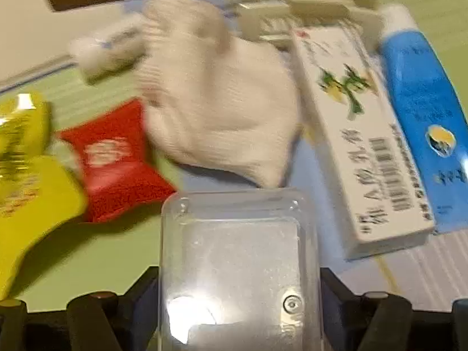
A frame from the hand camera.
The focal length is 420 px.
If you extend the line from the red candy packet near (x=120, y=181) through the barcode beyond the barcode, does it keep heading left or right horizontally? right
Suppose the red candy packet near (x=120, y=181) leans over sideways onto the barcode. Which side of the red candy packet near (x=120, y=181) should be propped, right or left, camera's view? right
